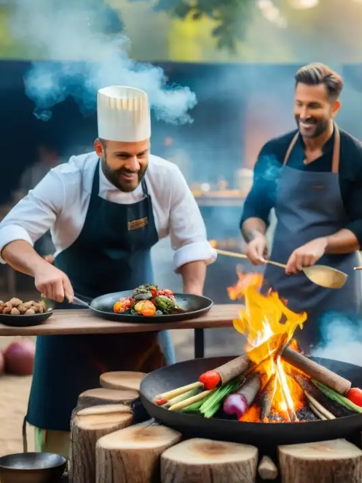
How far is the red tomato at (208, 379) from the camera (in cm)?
305.7
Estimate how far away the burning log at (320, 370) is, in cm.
318.0
